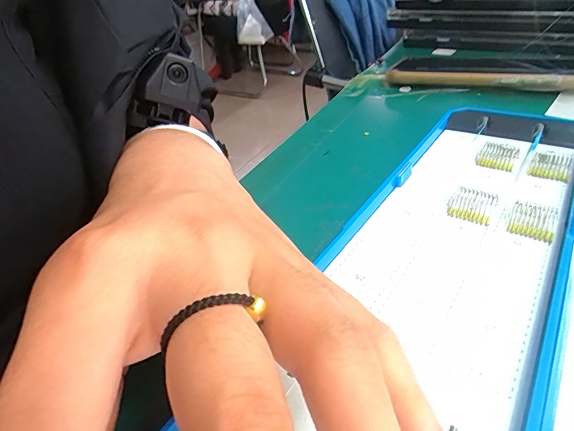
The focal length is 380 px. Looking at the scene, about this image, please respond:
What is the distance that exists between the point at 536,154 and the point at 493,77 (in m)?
0.130

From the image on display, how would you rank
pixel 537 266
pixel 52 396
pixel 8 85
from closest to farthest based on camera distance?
pixel 52 396 < pixel 537 266 < pixel 8 85

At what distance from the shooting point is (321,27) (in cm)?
74.7

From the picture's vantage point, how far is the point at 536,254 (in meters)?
0.157

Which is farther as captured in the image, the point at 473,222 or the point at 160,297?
the point at 473,222

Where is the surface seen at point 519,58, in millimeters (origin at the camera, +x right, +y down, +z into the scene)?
(288, -194, 448)

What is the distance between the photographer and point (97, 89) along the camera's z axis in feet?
0.697

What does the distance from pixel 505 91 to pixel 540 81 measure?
0.027 m

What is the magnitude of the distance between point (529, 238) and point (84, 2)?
0.780 feet

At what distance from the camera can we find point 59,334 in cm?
7.9

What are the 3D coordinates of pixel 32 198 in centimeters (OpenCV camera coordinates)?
(-11.4, -0.8, 18.6)

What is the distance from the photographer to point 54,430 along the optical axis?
70mm

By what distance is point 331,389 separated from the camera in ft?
0.226

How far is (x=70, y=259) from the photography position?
0.090m

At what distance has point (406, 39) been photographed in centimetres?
47.9

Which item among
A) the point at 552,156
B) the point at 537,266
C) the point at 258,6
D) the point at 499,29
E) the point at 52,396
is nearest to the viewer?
the point at 52,396

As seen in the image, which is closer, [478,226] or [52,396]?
[52,396]

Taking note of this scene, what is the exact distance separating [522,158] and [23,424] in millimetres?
242

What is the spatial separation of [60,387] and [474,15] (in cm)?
53.3

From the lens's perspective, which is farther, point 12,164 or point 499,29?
point 499,29

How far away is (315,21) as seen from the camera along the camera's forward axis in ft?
2.433

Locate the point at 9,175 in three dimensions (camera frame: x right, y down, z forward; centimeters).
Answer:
(-11.8, -1.7, 17.7)

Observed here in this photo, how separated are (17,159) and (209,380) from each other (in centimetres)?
16.1
